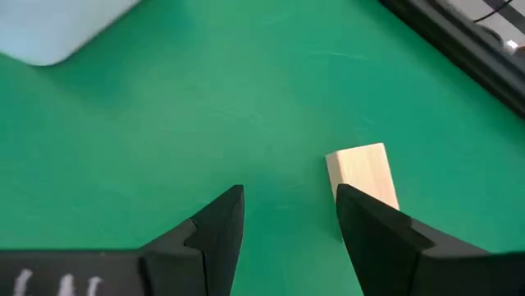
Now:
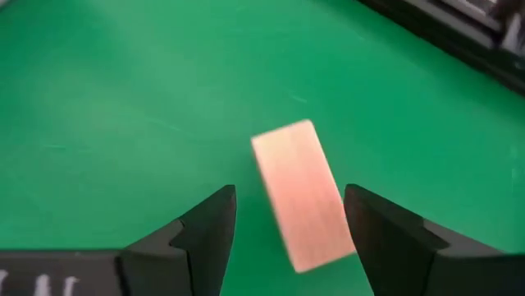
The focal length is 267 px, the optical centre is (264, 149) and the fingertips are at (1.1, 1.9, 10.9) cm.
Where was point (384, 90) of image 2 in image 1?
[441, 123]
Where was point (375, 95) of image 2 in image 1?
[433, 127]
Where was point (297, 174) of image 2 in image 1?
[367, 182]
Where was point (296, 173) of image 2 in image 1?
[367, 181]
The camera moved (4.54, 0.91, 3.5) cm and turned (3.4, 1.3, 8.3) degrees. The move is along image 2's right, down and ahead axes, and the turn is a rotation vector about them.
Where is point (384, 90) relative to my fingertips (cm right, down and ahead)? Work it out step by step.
Match in image 1: (441, 123)
Lens distortion: small
Without the rotation = (441, 123) rotated by (-3.4, -1.3, -8.3) degrees = (427, 115)
Shift in x = 427 - 384 = 43 px
Pixels from centre = 427 - 264 = 163 px
Depth = (focal length × move right - pixels from centre × move ahead) / shift = (267 × 4.54 - 163 × 3.5) / 43 = (1212.18 - 570.5) / 43 = 641.68 / 43 = 14.9 cm
Right of the camera = (x - centre x) × depth / focal length = (384 - 264) × 14.9 / 267 = 6.7 cm
Down from the camera = (y - centre y) × depth / focal length = (90 - 149) × 14.9 / 267 = -3.3 cm
Offset = (right, down, depth) - fingertips = (6.7, -3.3, 14.9) - (1.1, 1.9, 10.9) = (5.6, -5.2, 4.0) cm
Between the fingers? no
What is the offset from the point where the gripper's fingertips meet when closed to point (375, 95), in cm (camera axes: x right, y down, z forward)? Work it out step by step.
Match in image 1: (433, 127)
Lens distortion: small
Without the rotation = (433, 127) rotated by (-3.4, -1.3, -8.3) degrees = (420, 120)
Shift in x = 420 - 375 = 45 px
Pixels from centre = 420 - 264 = 156 px
Depth = (focal length × move right - pixels from centre × move ahead) / shift = (267 × 4.54 - 156 × 3.5) / 45 = (1212.18 - 546) / 45 = 666.18 / 45 = 14.8 cm
Right of the camera = (x - centre x) × depth / focal length = (375 - 264) × 14.8 / 267 = 6.2 cm
Down from the camera = (y - centre y) × depth / focal length = (95 - 149) × 14.8 / 267 = -3.0 cm
Offset = (right, down, depth) - fingertips = (6.2, -3.0, 14.8) - (1.1, 1.9, 10.9) = (5.1, -4.9, 3.9) cm
Between the fingers? no
